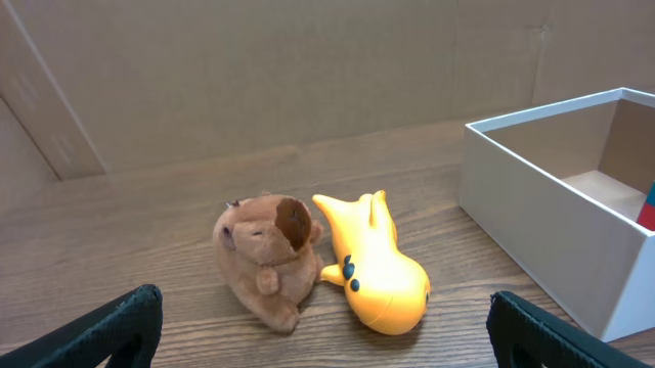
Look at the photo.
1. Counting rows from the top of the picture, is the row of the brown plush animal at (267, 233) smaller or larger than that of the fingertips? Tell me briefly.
The row number is smaller for the brown plush animal at (267, 233).
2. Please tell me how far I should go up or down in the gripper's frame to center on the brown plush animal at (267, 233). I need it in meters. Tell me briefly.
You'd move 0.068 m down.
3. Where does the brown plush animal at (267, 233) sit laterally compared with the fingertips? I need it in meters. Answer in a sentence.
Compared with the fingertips, the brown plush animal at (267, 233) sits off to the side by 0.045 m left.
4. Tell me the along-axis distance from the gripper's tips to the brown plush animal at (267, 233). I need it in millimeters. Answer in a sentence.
For the fingertips to be even with the brown plush animal at (267, 233), the arm must advance 134 mm.
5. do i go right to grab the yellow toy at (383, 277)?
yes
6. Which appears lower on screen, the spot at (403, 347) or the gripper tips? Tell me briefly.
The spot at (403, 347) is lower in the photo.
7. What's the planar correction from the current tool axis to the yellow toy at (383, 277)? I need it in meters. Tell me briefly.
Move 0.039 m right and 0.092 m down.
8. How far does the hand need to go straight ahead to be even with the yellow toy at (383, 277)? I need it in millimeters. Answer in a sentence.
Counting only the direction the gripper points, the yellow toy at (383, 277) is ahead of the jaw tips by 114 mm.
